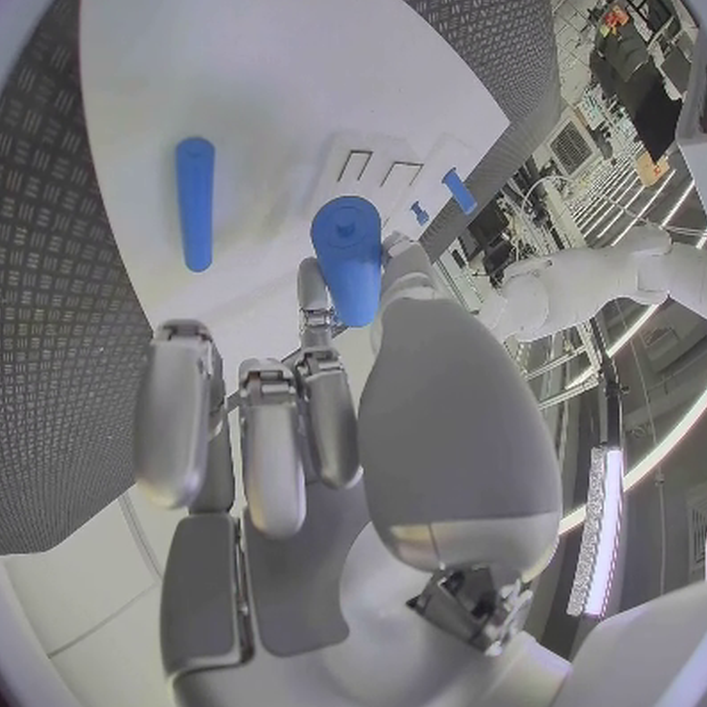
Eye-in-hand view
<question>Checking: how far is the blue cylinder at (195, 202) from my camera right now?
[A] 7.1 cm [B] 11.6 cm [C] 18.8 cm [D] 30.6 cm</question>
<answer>[A] 7.1 cm</answer>
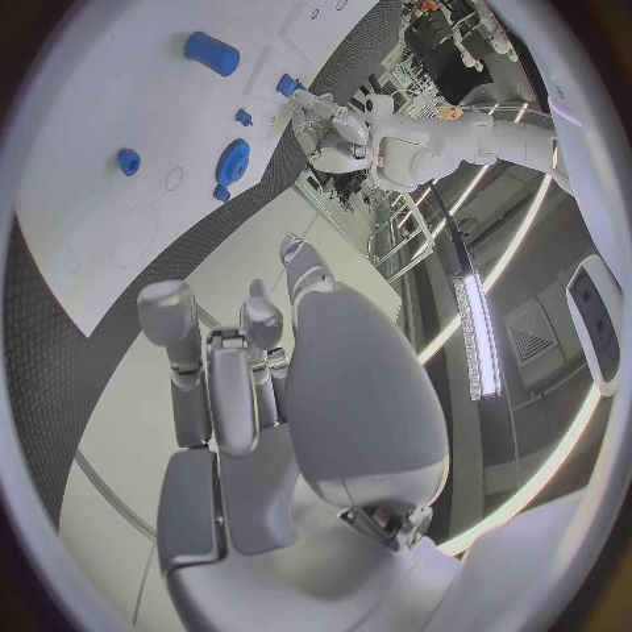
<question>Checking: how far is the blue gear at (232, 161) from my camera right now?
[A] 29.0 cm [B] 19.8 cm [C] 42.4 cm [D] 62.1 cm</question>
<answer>[B] 19.8 cm</answer>
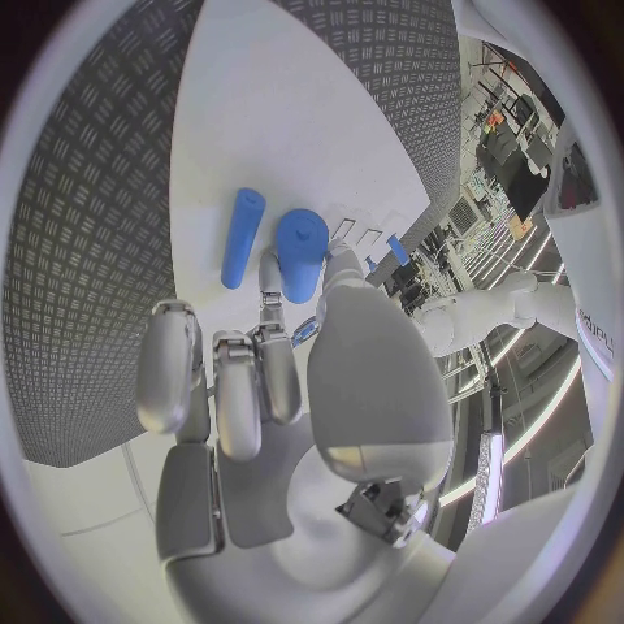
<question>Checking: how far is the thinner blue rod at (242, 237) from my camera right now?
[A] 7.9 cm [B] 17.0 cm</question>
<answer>[A] 7.9 cm</answer>
